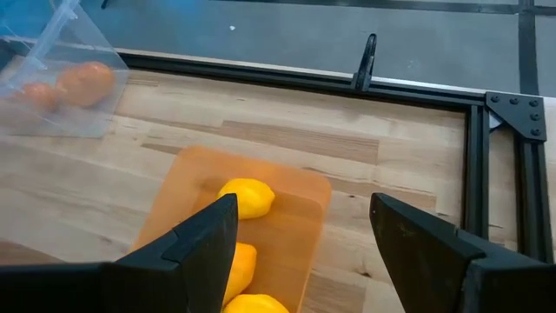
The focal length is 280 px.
Of the point at (x=415, y=148) and the point at (x=19, y=174), nearest the camera position is the point at (x=415, y=148).
Of the point at (x=400, y=185) and the point at (x=174, y=14), the camera is farther from the point at (x=174, y=14).
The distance between the lens and the point at (x=148, y=15) is 207.9 cm.
In the depth comparison of the point at (x=244, y=19) and the point at (x=178, y=125), the closer one is the point at (x=178, y=125).
